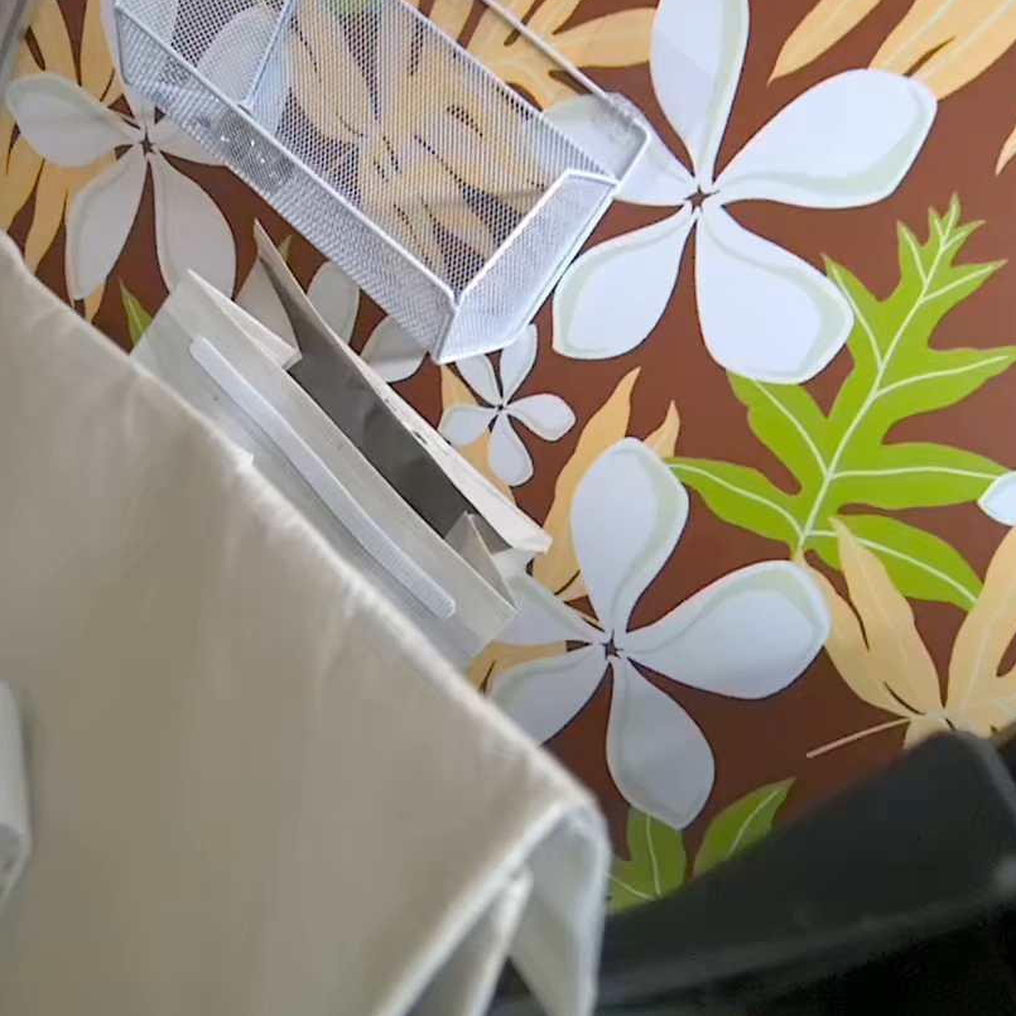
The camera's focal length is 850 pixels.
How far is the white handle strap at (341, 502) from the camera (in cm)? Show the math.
Physical size ~ 15.1 cm
Edges: (192, 342), (449, 617)
Size in pixels = sqrt((449 - 192)**2 + (617 - 342)**2) = 376 px
Distance = focal length * physical size / size in pixels = 850 * 15.1 / 376 = 34.1 cm
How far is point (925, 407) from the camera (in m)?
0.485
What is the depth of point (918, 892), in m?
0.101
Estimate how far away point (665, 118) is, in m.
0.499
